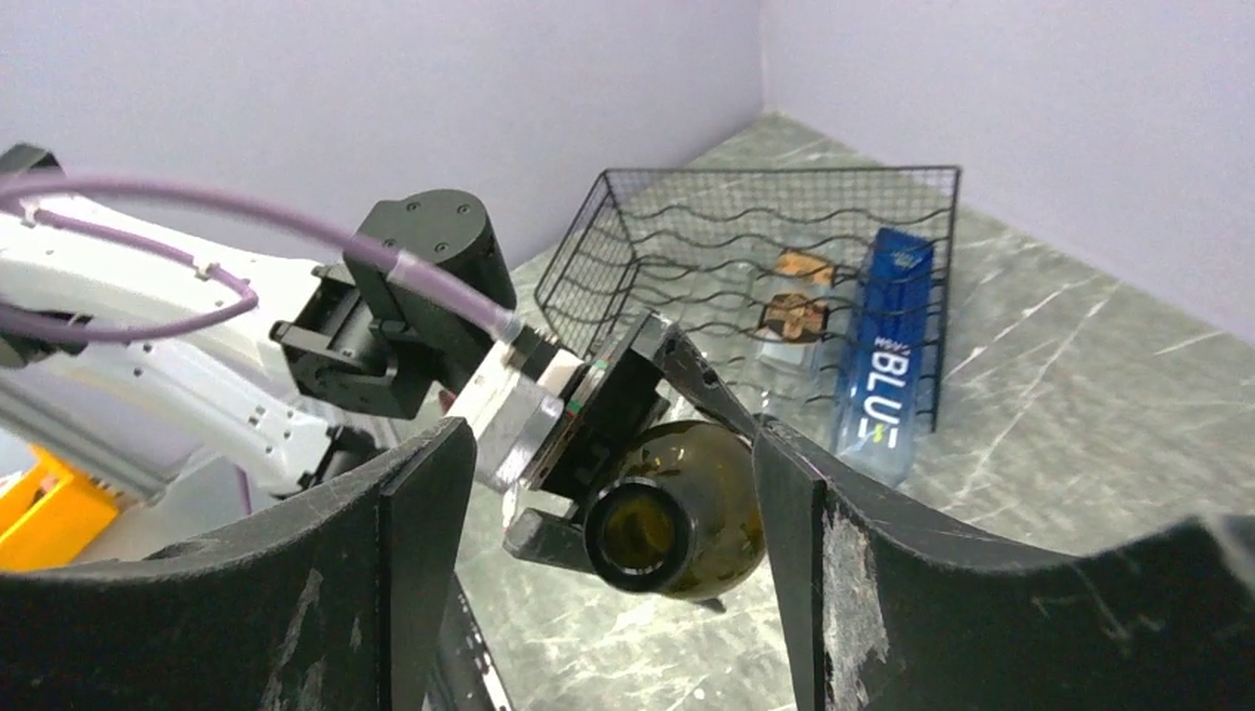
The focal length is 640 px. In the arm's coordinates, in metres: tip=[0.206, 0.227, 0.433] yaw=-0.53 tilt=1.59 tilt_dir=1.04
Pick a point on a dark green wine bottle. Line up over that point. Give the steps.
Dark green wine bottle: pixel (672, 525)
Spot straight below the gripper: below the picture
Offset right in the picture: about 0.005 m
Offset up in the picture: about -0.003 m
Picture right, in the arm's axes = (cos(yaw), sin(yaw)) = (cos(-0.53), sin(-0.53)) = (0.863, -0.506)
Picture up, in the arm's axes = (-sin(yaw), cos(yaw)) = (0.506, 0.863)
Move = offset right * picture right + offset up * picture up = 0.005 * (0.863, -0.506) + (-0.003) * (0.506, 0.863) = (0.003, -0.005) m
Goal = tip + move = (0.206, 0.227) + (0.003, -0.005) = (0.209, 0.222) m
Length of the move = sqrt(0.003^2 + (-0.005)^2) = 0.006 m
Lined up already (within 0.02 m)? 0.006 < 0.02, so yes
